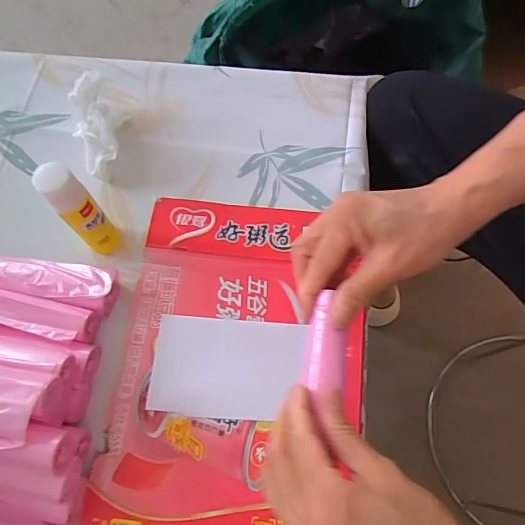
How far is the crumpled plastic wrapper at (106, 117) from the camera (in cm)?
44.1
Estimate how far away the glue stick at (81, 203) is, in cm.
36.5
